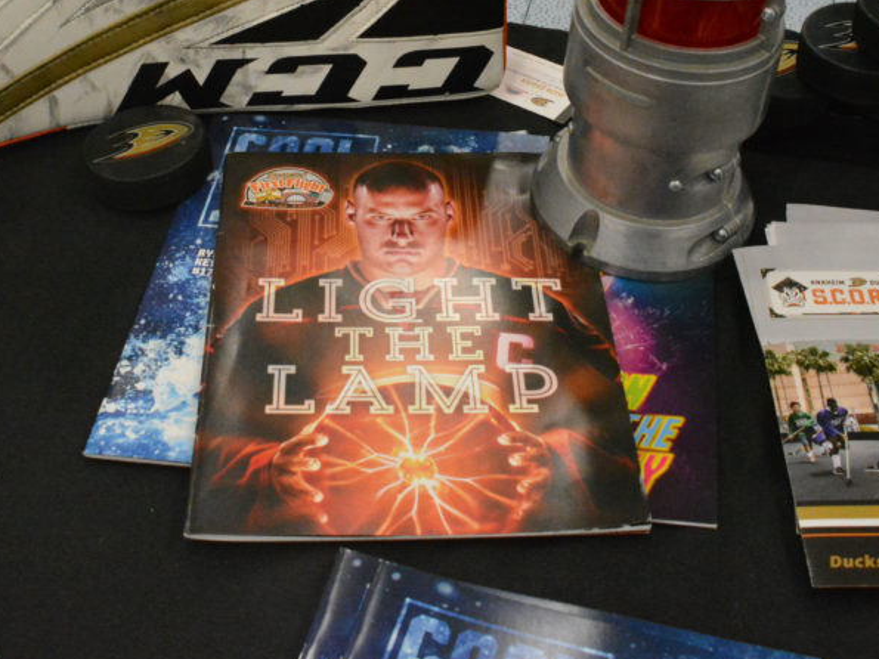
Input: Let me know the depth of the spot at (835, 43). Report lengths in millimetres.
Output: 1035 millimetres
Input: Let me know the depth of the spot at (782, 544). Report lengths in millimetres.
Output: 854 millimetres
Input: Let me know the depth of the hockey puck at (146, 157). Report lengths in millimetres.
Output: 1045 millimetres
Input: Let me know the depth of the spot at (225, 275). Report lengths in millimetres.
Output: 973 millimetres
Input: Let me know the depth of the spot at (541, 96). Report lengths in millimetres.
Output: 1134 millimetres
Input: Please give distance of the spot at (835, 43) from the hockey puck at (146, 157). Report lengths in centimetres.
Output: 43.5 centimetres
